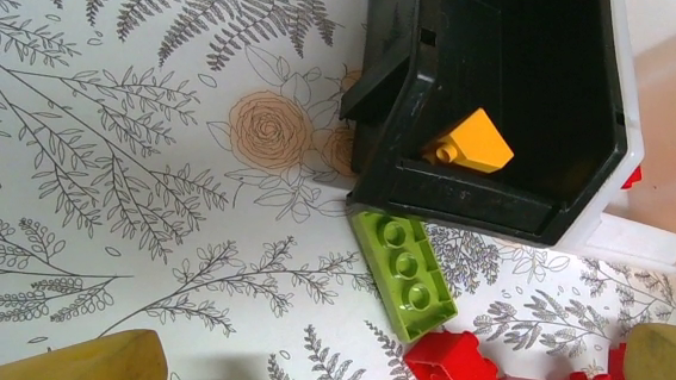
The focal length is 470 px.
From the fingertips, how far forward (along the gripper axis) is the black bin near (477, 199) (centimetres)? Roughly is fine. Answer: 12
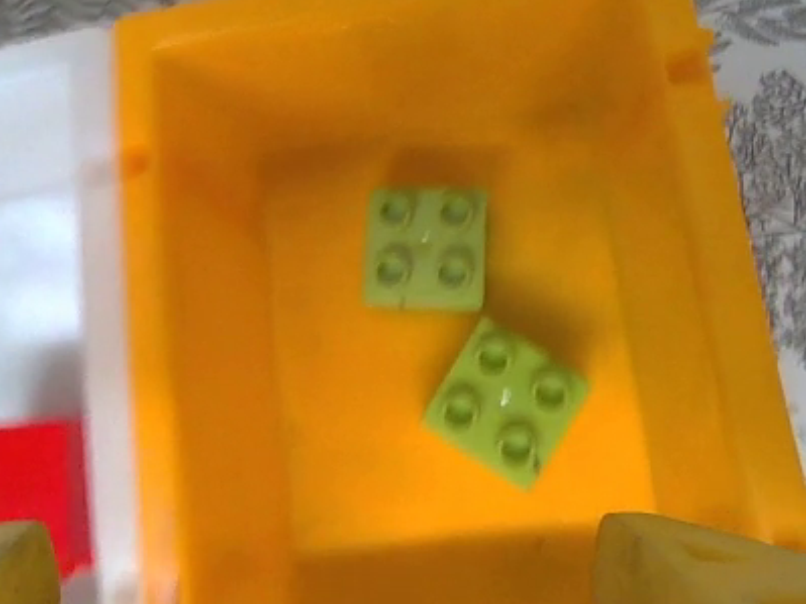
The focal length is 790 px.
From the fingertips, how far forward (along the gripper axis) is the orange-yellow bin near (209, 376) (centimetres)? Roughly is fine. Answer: 8
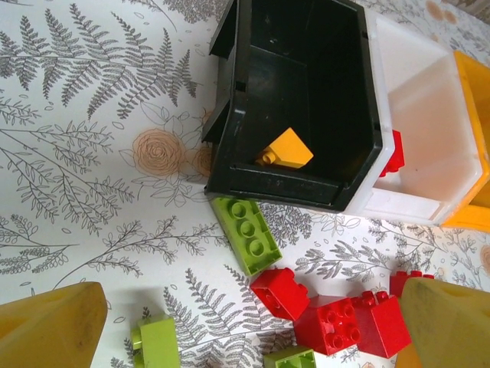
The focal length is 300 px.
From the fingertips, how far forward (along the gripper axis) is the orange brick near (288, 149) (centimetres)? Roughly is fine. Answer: 16
